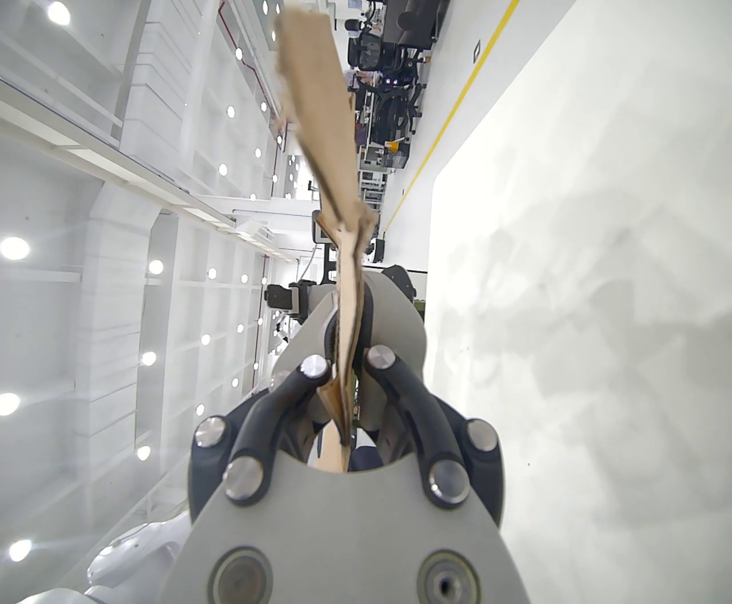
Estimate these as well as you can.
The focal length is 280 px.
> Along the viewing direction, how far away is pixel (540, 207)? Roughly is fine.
257mm
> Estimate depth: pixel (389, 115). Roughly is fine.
3374mm
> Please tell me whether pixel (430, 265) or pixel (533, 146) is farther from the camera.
pixel (430, 265)
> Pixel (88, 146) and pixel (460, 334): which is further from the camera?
pixel (88, 146)
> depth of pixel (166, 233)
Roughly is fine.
4843mm
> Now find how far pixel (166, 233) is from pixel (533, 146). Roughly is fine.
5941mm
